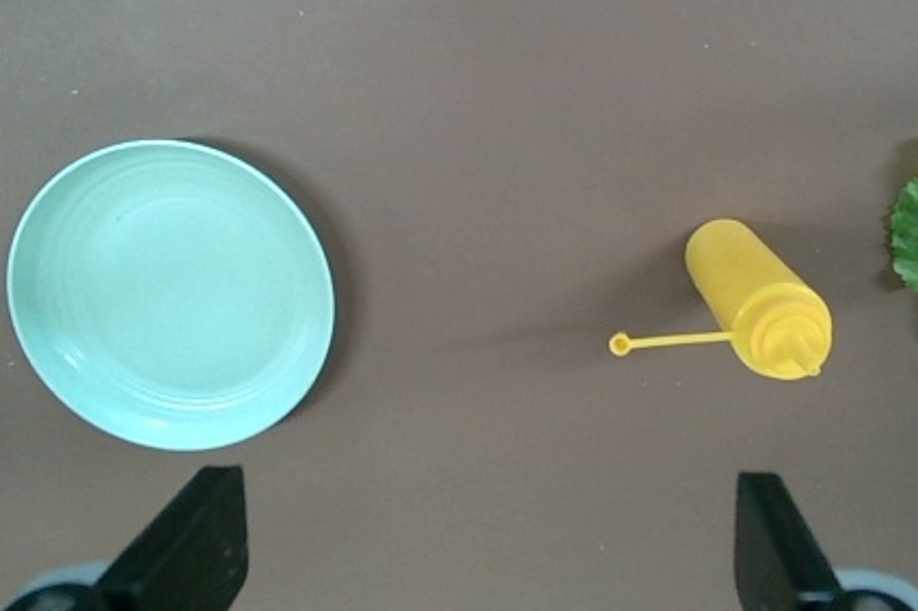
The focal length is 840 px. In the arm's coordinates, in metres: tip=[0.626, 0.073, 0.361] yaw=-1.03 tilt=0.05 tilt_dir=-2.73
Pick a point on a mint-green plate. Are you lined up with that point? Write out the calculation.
Mint-green plate: at (167, 275)
Going straight down, the gripper lands at: (534, 189)
Error right in the image ≈ -0.232 m
Error up in the image ≈ -0.051 m
Image right, in the arm's axes = (cos(yaw), sin(yaw)) = (cos(-1.03), sin(-1.03)) = (0.515, -0.857)
Image up, in the arm's axes = (-sin(yaw), cos(yaw)) = (0.857, 0.515)
Move = error right × image right + error up × image up = -0.232 × (0.515, -0.857) + (-0.051) × (0.857, 0.515) = (-0.163, 0.173) m
Goal = tip + move = (0.626, 0.073) + (-0.163, 0.173) = (0.463, 0.246) m
Distance to move = √((-0.163)² + 0.173²) = 0.238 m
Lined up (within 0.02 m)? 0.238 ≥ 0.02, so no
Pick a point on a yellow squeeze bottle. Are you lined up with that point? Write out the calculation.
Yellow squeeze bottle: at (776, 322)
Going straight down, the gripper lands at: (534, 189)
Error right in the image ≈ 0.114 m
Error up in the image ≈ -0.040 m
Image right, in the arm's axes = (cos(yaw), sin(yaw)) = (cos(-1.03), sin(-1.03)) = (0.515, -0.857)
Image up, in the arm's axes = (-sin(yaw), cos(yaw)) = (0.857, 0.515)
Move = error right × image right + error up × image up = 0.114 × (0.515, -0.857) + (-0.040) × (0.857, 0.515) = (0.024, -0.118) m
Goal = tip + move = (0.626, 0.073) + (0.024, -0.118) = (0.650, -0.045) m
Distance to move = √(0.024² + (-0.118)²) = 0.120 m
Lined up (within 0.02 m)? 0.120 ≥ 0.02, so no
